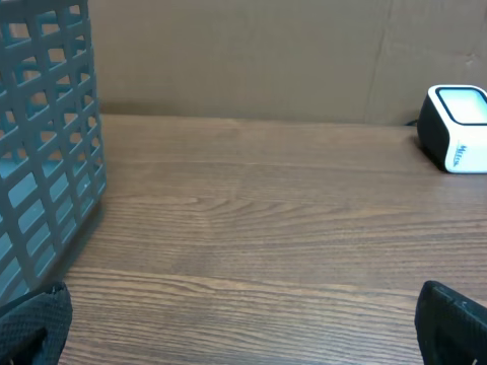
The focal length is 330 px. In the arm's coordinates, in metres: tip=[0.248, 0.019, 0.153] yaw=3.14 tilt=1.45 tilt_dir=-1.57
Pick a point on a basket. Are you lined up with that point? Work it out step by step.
Basket: pixel (29, 122)
Going straight down, the gripper lands: below the picture
Gap right in the picture ≈ -0.138 m
Gap up in the picture ≈ 0.145 m
Picture right, in the arm's axes = (cos(yaw), sin(yaw)) = (cos(3.14), sin(3.14)) = (-1.000, 0.002)
Picture up, in the arm's axes = (-sin(yaw), cos(yaw)) = (-0.002, -1.000)
Move = gap right × picture right + gap up × picture up = -0.138 × (-1.000, 0.002) + 0.145 × (-0.002, -1.000) = (0.138, -0.145) m
Goal = tip + move = (0.248, 0.019) + (0.138, -0.145) = (0.386, -0.126) m
Distance to move = √(0.138² + (-0.145)²) = 0.200 m
Lined up (within 0.02 m)? 0.200 ≥ 0.02, so no
